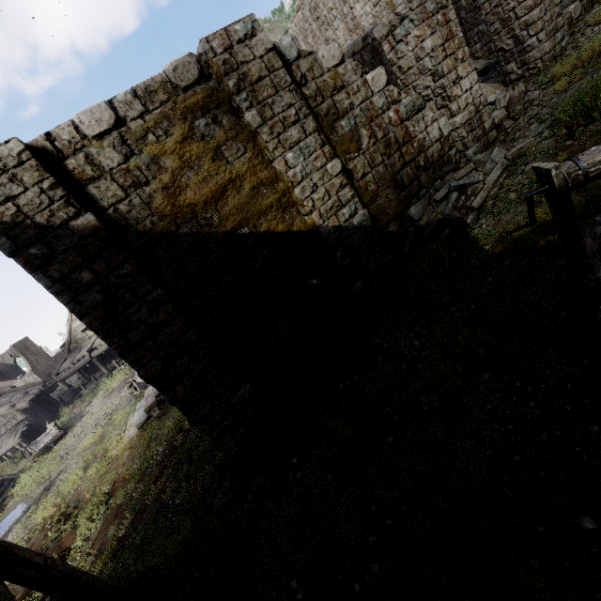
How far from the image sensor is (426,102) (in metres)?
8.58

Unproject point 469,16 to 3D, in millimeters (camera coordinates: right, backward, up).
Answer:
(8151, -14531, 13737)

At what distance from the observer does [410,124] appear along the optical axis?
798 cm

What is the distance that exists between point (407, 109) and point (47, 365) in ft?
178

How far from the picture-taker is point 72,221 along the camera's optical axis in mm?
4977

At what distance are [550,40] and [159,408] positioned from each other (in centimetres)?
2017

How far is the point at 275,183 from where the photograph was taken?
6.54m

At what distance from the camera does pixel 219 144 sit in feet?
19.6

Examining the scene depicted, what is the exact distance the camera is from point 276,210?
661 centimetres

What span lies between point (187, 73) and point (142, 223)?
293 cm

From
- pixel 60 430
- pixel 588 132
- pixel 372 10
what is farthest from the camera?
pixel 60 430

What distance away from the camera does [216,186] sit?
605 centimetres

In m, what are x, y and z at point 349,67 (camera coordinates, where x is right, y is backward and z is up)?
(1.16, -7.05, 5.47)

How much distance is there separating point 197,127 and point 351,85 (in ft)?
12.7

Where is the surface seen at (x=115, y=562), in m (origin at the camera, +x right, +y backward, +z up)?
(-4.82, -7.86, -6.86)

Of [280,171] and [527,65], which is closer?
[280,171]

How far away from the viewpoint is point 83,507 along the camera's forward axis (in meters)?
11.8

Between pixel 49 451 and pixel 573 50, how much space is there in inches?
1235

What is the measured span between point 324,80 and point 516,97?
6418mm

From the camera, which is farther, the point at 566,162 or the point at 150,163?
the point at 150,163

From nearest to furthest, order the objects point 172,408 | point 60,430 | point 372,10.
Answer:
point 172,408 < point 372,10 < point 60,430

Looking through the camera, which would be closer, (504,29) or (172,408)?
(504,29)

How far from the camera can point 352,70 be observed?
23.3ft
